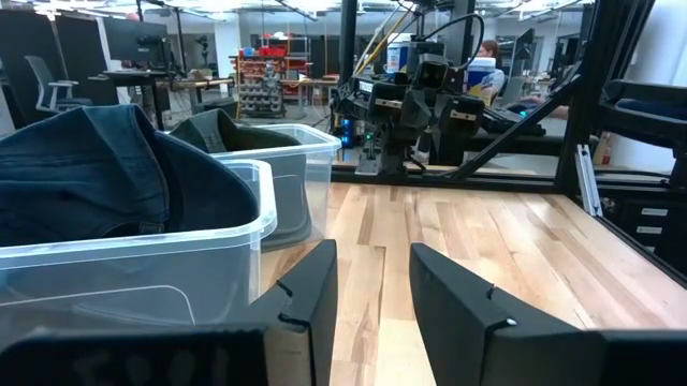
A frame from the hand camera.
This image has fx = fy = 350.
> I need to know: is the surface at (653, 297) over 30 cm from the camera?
yes
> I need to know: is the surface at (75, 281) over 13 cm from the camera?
yes
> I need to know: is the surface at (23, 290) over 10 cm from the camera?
yes
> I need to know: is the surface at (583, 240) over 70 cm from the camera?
no
